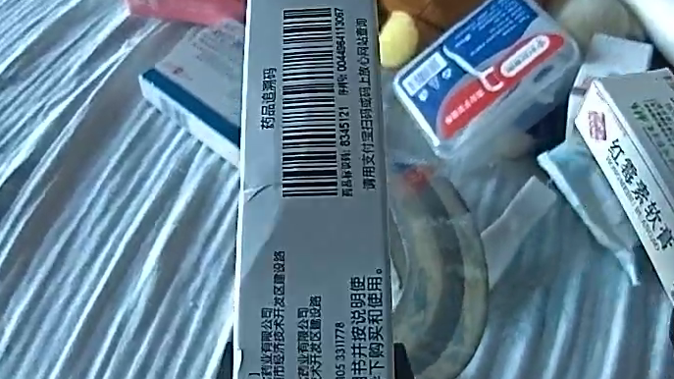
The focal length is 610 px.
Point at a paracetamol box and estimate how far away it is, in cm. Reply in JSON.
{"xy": [314, 372], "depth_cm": 8.4}
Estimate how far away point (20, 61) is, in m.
0.359
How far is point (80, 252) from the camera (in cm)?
27.3
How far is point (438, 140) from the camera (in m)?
0.276
